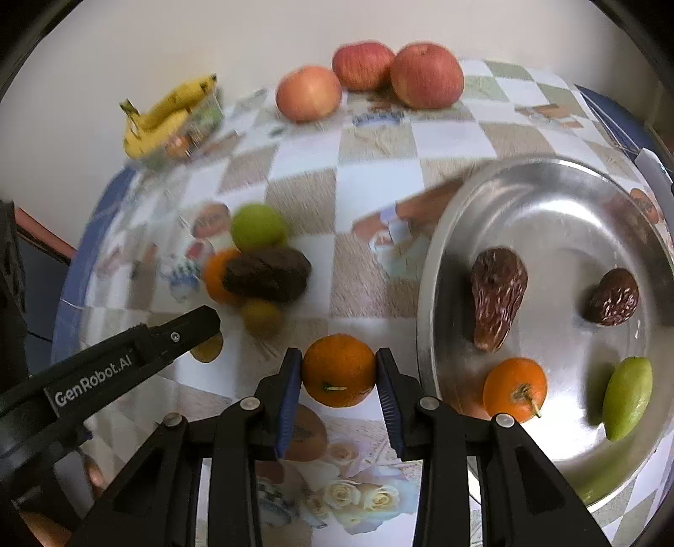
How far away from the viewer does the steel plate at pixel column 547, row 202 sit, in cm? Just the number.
13.0
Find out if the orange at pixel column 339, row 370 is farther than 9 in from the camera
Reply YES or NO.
NO
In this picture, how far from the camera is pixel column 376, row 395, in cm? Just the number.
13.7
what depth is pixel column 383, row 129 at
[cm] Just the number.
20.0
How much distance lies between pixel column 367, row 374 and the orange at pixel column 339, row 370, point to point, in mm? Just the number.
13
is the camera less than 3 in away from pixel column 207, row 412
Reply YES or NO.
NO
